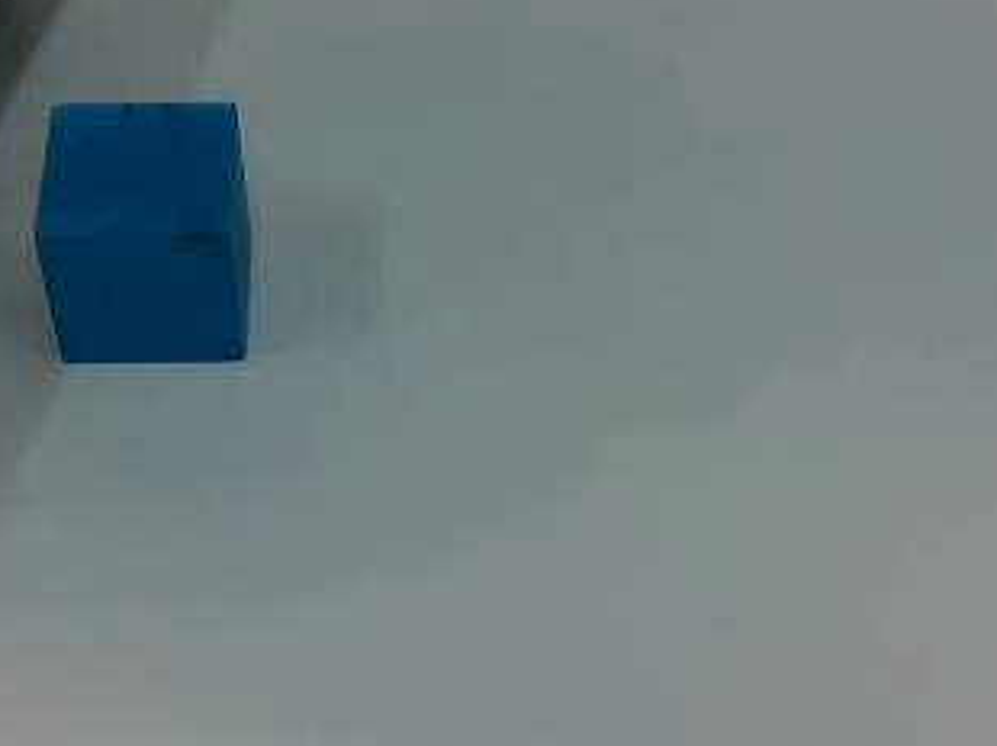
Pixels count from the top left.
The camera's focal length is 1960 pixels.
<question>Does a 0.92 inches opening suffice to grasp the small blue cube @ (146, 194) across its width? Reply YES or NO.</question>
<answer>NO</answer>
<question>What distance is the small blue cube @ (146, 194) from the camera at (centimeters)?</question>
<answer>It's roughly 47.3 centimeters from the lens.</answer>
